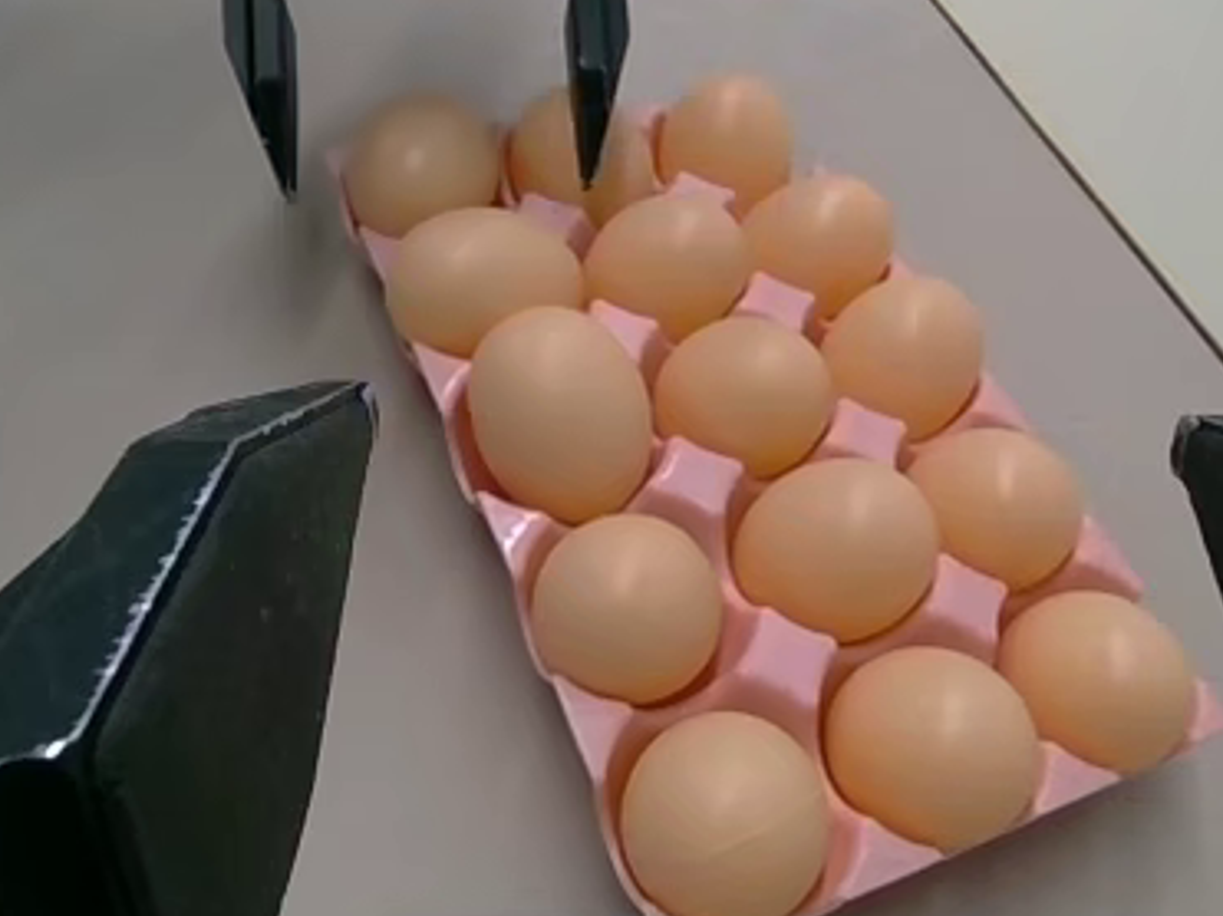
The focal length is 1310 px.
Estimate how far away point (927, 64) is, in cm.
49.3
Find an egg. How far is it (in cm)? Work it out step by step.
Pixel: (720, 822)
Edges: (618, 823), (829, 823)
Size in pixels = 829 - 618 = 211 px
Physical size: about 3.8 cm
Distance from the camera = focal length * physical size / size in pixels = 1310 * 3.8 / 211 = 23.6 cm
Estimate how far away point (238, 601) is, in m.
0.07
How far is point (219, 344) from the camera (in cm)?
33.4
